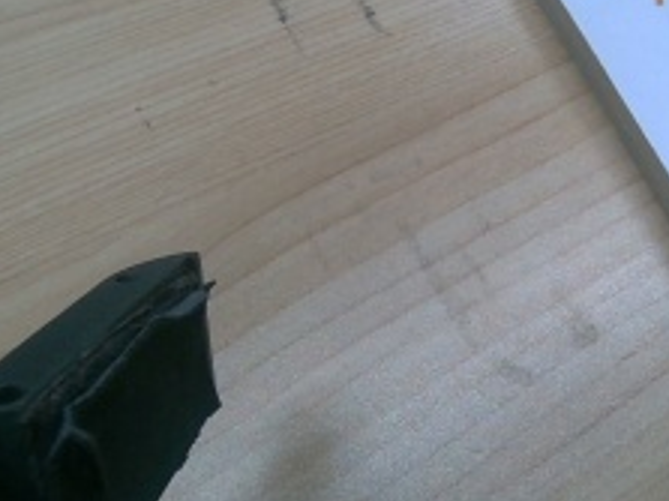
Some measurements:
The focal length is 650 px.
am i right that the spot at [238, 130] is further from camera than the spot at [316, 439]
yes
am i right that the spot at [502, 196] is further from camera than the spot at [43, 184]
no
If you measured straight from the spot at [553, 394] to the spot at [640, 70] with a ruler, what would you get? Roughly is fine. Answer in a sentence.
It comes to 0.08 m.
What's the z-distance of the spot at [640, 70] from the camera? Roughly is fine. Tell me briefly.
Roughly 0.14 m.
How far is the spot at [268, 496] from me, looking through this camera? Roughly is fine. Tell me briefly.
Approximately 0.12 m.
